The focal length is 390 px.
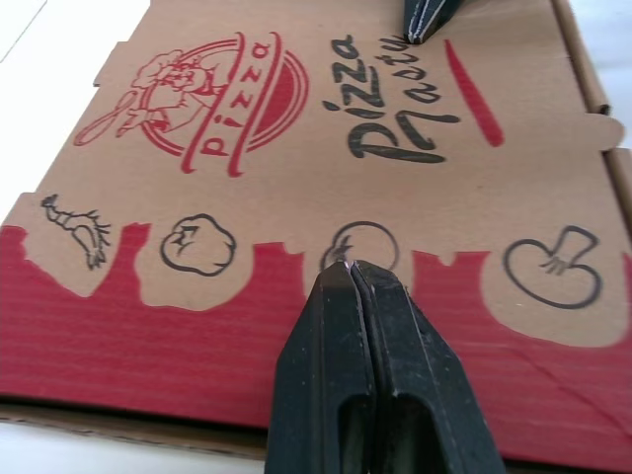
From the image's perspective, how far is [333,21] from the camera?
0.546ft

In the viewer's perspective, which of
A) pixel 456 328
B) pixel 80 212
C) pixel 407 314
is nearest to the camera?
pixel 407 314

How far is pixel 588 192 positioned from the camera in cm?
10.8

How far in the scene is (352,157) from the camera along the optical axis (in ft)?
0.409

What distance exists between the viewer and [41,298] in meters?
0.108

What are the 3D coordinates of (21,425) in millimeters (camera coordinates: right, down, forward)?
(-75, 48, 99)

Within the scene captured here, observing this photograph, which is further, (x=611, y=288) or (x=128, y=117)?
(x=128, y=117)

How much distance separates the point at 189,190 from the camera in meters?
0.124

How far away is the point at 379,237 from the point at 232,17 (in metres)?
0.143

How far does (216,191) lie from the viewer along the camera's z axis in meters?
0.123

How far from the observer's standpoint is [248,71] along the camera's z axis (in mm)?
152

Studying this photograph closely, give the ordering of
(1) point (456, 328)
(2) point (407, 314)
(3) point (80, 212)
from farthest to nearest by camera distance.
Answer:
(3) point (80, 212) > (1) point (456, 328) > (2) point (407, 314)

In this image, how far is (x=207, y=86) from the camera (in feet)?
0.482

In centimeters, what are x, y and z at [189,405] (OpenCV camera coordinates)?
(-2.9, 3.8, 8.9)

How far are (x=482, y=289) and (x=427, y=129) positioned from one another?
5.7cm

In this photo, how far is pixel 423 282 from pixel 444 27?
0.113 meters

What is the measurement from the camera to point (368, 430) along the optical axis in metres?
0.059

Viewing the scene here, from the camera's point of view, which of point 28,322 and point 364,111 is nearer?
point 28,322

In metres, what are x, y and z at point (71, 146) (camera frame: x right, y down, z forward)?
(-0.090, -0.034, 0.142)

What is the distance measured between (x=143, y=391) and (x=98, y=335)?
21 mm

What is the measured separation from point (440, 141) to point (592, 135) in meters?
0.046

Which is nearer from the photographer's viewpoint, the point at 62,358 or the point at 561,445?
the point at 561,445
